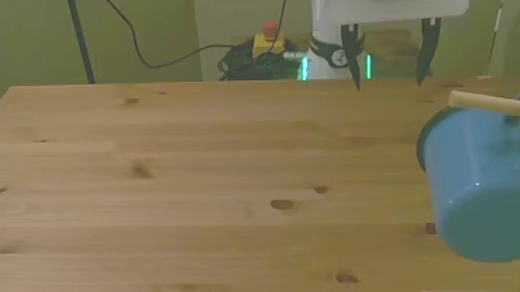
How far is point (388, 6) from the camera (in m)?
0.719
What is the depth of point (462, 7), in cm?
71.9
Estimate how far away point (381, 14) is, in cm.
72.4
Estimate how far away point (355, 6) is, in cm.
71.9
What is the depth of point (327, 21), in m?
0.729
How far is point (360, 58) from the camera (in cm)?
76.0
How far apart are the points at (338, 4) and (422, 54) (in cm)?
13.8
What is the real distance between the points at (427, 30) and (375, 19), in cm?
7.5
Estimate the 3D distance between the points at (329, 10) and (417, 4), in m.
0.114
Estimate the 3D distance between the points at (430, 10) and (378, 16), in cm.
6.7
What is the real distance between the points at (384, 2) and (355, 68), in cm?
9.9
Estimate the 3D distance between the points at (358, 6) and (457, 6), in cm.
12.7
